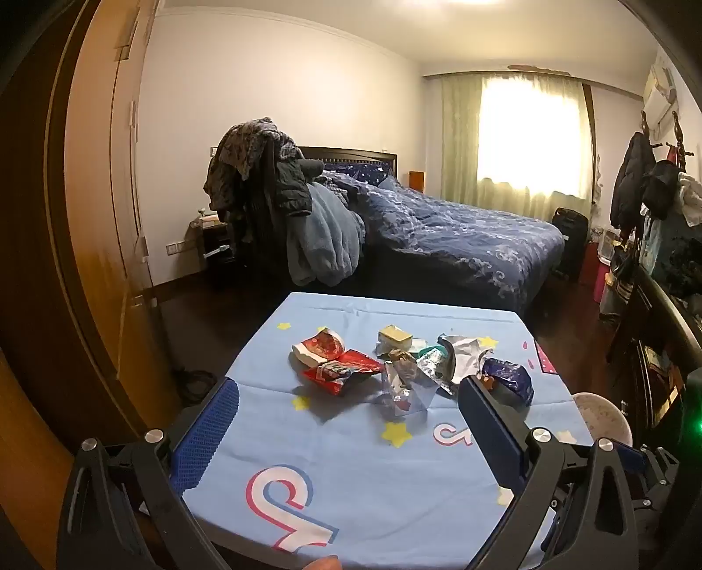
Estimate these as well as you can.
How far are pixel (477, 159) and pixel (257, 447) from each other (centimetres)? 367.9 centimetres
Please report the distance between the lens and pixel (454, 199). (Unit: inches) 128.2 inches
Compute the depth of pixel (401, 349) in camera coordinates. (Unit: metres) 0.423 metres
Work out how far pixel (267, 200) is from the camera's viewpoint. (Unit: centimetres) 83.3 centimetres
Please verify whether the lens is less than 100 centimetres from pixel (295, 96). nope
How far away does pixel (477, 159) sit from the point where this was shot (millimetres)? 2798 millimetres
